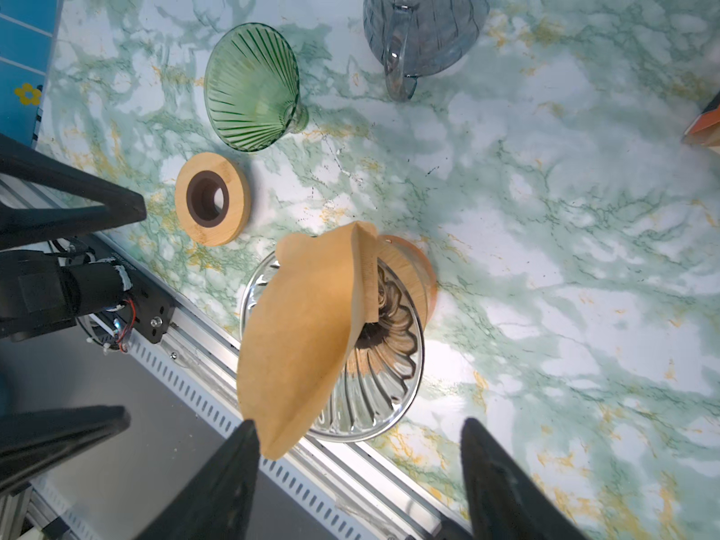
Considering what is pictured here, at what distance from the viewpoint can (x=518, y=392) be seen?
29.6 centimetres

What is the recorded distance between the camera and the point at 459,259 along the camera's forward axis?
29.6 centimetres

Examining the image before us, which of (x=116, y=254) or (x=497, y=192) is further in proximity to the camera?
(x=116, y=254)

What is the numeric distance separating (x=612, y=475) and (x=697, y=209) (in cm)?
23.0

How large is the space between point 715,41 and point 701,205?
11.5 cm

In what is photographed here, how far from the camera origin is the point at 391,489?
1.151 ft

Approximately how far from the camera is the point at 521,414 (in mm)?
298

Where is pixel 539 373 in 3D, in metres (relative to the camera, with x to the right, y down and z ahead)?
(0.170, 0.092, 0.288)

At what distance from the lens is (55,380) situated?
51.3 cm

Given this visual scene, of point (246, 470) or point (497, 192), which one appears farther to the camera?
point (497, 192)

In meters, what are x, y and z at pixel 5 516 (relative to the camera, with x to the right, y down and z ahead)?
(-0.656, 0.424, 0.569)

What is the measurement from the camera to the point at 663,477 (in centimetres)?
26.9

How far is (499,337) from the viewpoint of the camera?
294mm

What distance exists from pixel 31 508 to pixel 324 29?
0.926 meters

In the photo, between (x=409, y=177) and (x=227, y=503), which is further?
(x=409, y=177)

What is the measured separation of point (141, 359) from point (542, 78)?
58.6cm

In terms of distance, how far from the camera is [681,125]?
23.3cm

